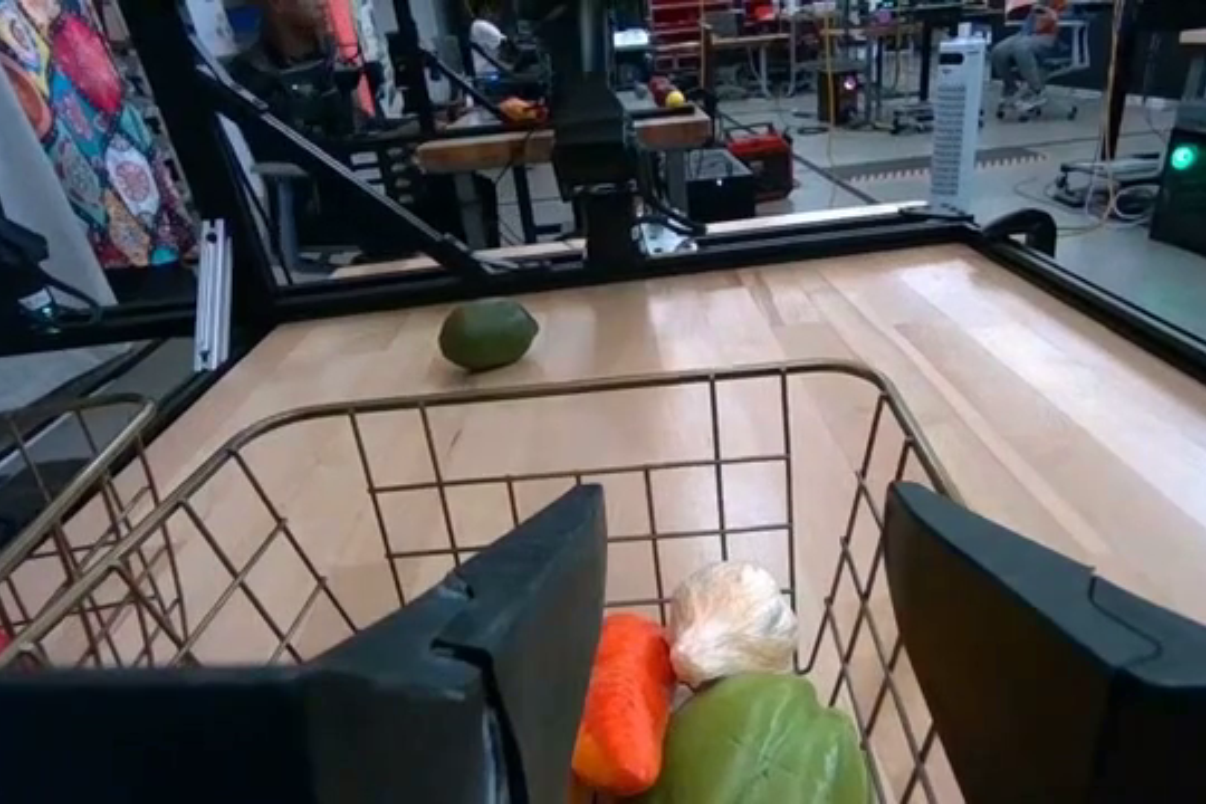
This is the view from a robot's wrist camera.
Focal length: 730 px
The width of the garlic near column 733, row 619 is 4.1 centimeters.
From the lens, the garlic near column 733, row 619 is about 22.3 centimeters away.
